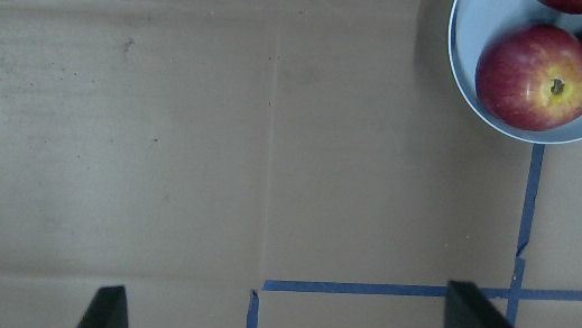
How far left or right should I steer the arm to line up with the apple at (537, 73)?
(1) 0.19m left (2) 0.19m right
2
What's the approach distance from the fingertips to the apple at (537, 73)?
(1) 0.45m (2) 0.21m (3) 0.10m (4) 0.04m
2
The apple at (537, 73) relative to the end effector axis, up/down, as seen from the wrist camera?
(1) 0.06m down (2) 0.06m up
2
